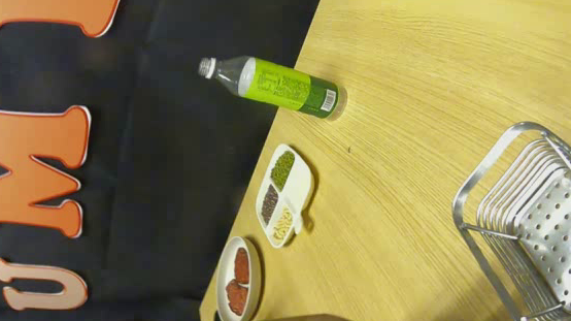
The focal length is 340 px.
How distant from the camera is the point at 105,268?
719 millimetres

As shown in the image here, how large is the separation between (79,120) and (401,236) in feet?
1.930

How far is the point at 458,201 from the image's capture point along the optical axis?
268mm

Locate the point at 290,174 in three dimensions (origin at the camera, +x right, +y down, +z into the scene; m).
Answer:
(0.008, 0.026, 0.539)

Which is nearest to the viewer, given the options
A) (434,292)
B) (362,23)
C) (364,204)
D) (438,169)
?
(434,292)

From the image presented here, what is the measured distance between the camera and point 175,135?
0.637m

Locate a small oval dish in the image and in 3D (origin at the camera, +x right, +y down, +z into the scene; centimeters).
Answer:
(237,281), at (-9.4, 28.0, 63.0)

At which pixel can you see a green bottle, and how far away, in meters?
[278,86], 0.398 meters

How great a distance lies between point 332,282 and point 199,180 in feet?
1.356

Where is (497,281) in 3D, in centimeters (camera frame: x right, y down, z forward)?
(17.7, 9.4, 20.8)

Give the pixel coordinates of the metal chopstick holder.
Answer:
[546,226]

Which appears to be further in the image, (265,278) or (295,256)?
(265,278)

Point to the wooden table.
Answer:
[484, 47]

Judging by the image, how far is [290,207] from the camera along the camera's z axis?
525 mm

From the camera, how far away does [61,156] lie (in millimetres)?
558

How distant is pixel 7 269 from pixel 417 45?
1006 mm

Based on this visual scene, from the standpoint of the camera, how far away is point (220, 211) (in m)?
0.759

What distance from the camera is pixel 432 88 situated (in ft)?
1.048

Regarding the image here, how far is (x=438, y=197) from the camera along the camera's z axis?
29.2cm

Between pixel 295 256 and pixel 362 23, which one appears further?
pixel 295 256

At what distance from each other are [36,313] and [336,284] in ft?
2.890
